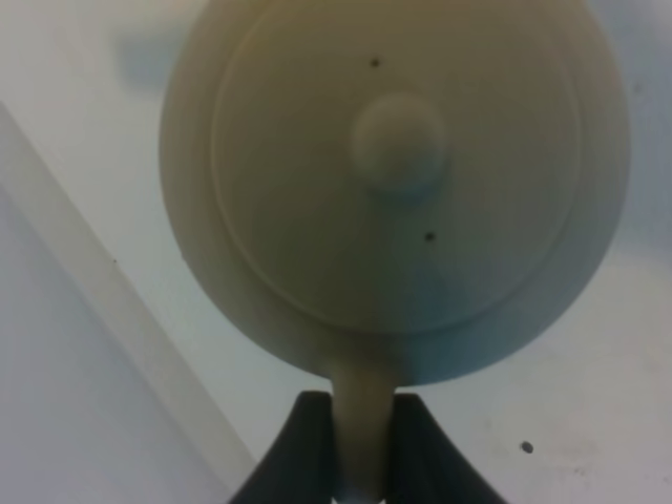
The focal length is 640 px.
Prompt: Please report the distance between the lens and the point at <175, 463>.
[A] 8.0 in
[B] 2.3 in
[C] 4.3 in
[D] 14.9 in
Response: [D]

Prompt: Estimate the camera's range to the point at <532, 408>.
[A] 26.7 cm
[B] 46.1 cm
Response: [A]

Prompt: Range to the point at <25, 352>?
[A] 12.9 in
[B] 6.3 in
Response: [A]

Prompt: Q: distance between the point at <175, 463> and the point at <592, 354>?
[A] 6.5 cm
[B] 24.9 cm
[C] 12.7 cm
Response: [B]

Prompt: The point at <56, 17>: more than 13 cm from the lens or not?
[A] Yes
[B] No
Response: [A]

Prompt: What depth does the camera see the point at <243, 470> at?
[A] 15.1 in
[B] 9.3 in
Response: [A]

